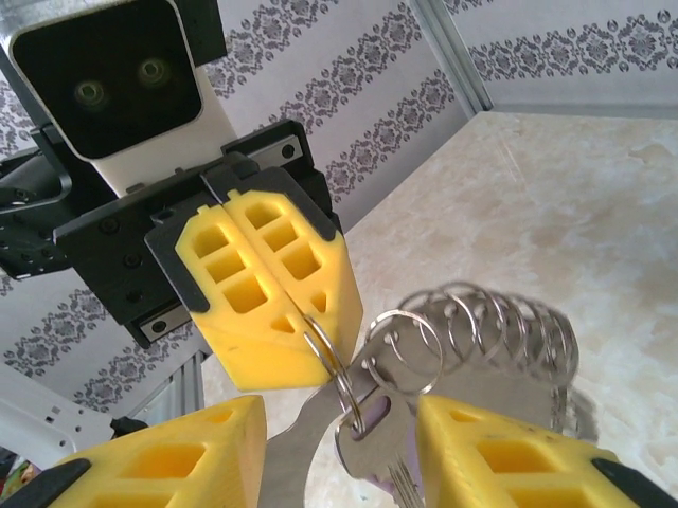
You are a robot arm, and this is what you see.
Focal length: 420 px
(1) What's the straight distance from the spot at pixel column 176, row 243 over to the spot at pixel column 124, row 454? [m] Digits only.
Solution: 0.074
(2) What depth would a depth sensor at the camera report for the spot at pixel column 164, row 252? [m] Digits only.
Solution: 0.127
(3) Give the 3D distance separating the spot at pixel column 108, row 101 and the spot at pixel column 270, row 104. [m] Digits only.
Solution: 0.620
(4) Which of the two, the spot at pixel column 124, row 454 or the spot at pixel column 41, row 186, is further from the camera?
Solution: spot at pixel column 41, row 186
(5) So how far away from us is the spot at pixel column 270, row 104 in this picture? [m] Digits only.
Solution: 0.704
